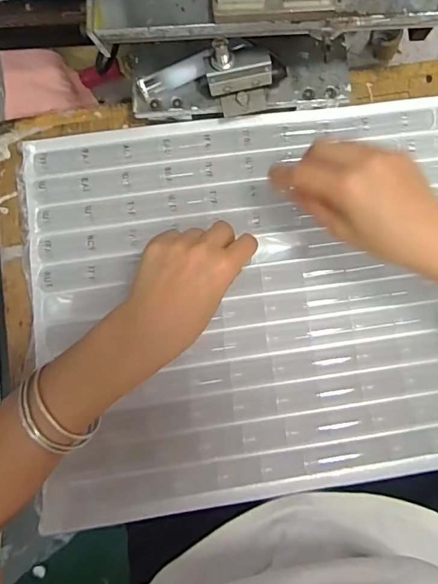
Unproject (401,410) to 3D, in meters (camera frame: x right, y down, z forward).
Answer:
(0.164, 0.101, 0.403)

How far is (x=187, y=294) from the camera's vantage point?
0.32 m

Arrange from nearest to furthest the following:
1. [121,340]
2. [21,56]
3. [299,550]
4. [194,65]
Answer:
[121,340] → [194,65] → [299,550] → [21,56]

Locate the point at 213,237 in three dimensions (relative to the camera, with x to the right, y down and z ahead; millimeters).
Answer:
(-3, -44, 333)

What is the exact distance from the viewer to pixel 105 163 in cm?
40.6

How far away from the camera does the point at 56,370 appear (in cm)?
32.3

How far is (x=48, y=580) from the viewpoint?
1.12m

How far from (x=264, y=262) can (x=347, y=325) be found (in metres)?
0.09

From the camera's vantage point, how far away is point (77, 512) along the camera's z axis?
43.1 centimetres

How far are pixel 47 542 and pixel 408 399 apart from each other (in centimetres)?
95.4

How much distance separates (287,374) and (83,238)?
0.22m

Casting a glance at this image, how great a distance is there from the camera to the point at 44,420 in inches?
12.68

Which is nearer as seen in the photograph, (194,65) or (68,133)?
(194,65)

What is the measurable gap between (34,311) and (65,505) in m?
0.16

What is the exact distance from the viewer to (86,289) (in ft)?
1.38

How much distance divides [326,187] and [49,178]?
263 mm

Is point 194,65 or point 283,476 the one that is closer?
point 194,65

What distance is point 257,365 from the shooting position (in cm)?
41.2

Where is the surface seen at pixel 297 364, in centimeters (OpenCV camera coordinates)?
(7.3, 6.0, 40.9)

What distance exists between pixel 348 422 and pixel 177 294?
0.21 metres

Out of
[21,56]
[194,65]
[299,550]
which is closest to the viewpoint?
[194,65]

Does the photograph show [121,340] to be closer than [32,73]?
Yes

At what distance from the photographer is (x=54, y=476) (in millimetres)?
435
